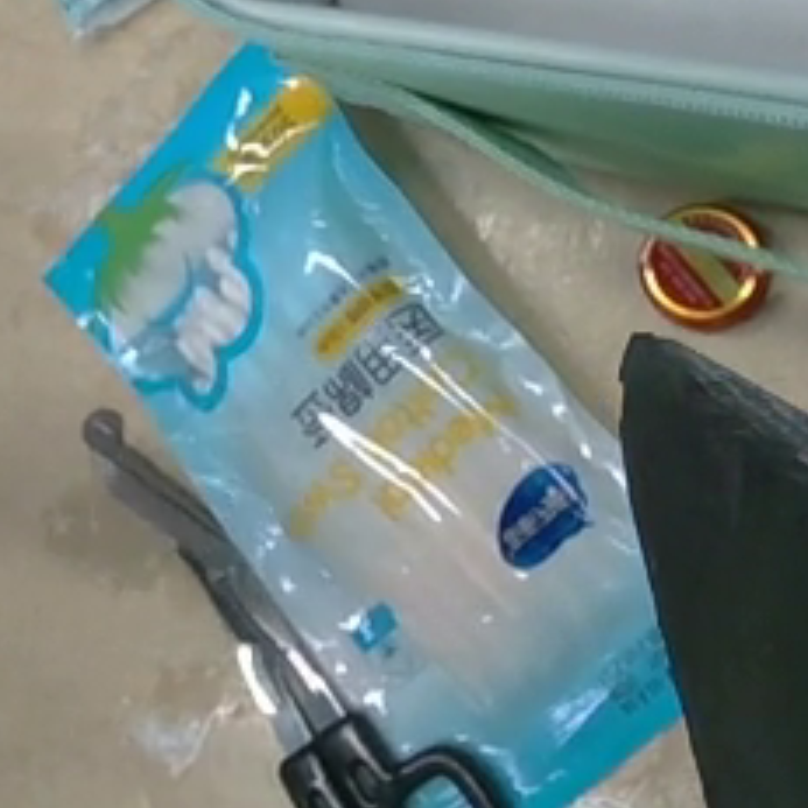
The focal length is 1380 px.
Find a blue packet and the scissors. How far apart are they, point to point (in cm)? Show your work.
Blue packet: at (400, 466), depth ~ 29.7 cm
Scissors: at (355, 795), depth ~ 30.1 cm
Difference across the image ~ 7.4 cm
Depth difference = 30.1 - 29.7 = 0.4 cm
Total distance = sqrt(difference across the image**2 + depth difference**2) = sqrt(7.4**2 + 0.4**2) = 7.4 cm
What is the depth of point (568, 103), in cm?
23.2
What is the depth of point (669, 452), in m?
0.131
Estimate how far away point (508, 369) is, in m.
0.288
